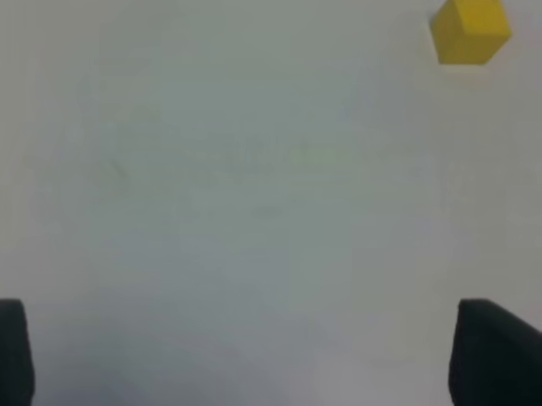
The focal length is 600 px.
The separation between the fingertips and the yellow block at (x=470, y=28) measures 395 millimetres.
